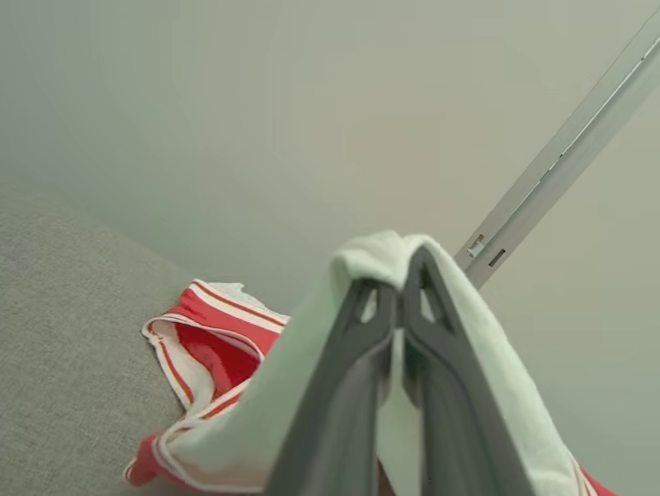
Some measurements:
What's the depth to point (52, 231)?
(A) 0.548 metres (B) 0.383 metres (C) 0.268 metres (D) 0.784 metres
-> B
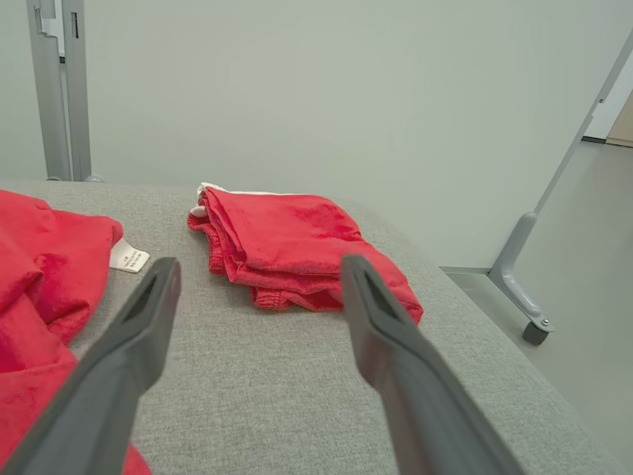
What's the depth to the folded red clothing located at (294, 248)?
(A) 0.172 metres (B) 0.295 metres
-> B
